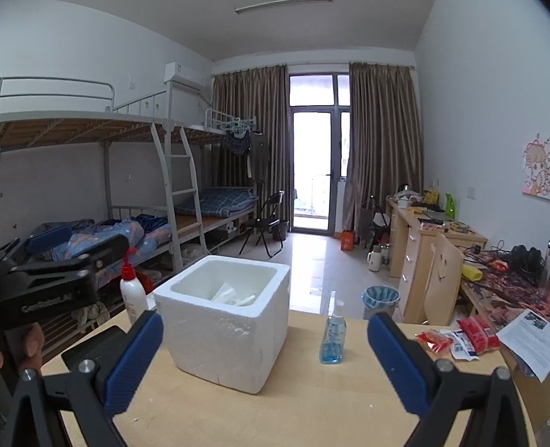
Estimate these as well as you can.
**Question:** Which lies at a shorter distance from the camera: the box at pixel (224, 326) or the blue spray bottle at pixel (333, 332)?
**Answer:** box

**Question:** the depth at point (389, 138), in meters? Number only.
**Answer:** 3.15

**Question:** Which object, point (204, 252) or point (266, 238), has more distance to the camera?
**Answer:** point (266, 238)

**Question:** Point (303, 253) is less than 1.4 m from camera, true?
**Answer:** No.

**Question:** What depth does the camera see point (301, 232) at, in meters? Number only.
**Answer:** 4.01

